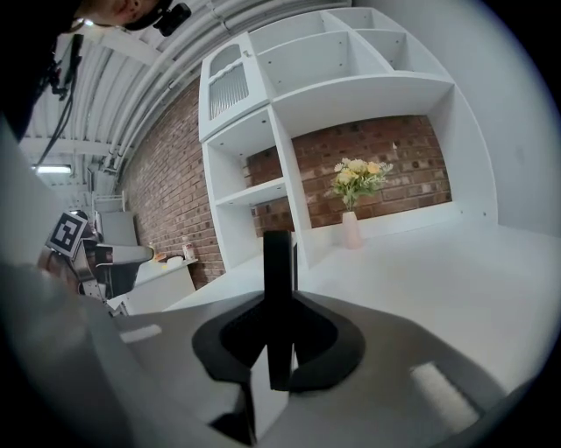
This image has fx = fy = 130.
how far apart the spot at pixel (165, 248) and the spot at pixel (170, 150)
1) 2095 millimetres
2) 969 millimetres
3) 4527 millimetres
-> 2
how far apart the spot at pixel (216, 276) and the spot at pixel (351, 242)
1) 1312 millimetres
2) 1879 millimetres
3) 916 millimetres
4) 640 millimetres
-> 3
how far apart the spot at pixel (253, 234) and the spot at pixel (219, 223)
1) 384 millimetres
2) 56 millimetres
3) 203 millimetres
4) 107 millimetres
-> 3
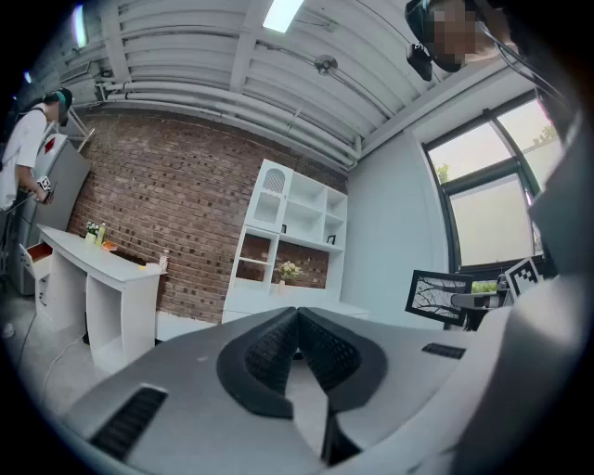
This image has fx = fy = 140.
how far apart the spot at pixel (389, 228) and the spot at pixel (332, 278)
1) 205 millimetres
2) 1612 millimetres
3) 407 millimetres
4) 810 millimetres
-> 4
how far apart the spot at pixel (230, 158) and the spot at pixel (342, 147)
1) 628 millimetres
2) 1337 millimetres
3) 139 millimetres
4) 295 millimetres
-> 2
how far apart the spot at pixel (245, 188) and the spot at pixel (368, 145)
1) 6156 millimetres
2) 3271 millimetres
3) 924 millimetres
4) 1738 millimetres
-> 4
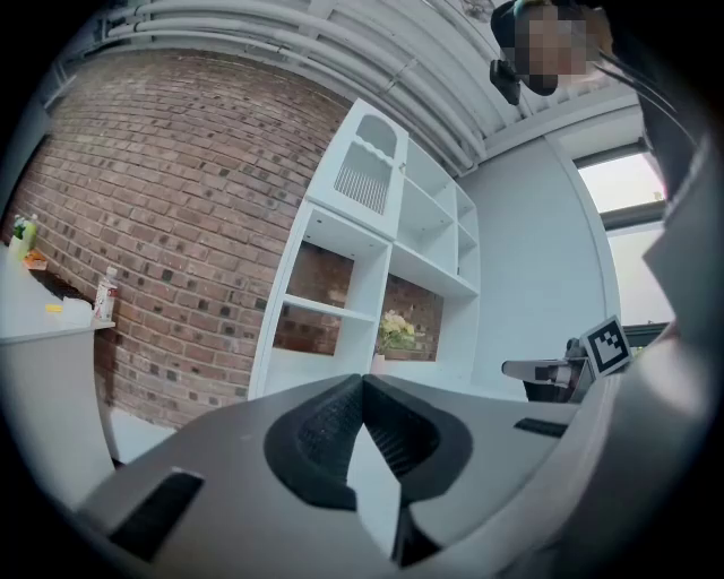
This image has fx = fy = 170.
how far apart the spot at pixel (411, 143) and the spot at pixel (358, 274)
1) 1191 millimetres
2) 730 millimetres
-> 2
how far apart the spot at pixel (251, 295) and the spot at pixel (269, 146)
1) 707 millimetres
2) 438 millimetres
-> 1
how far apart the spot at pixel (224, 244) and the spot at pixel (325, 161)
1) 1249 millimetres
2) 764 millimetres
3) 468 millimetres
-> 3
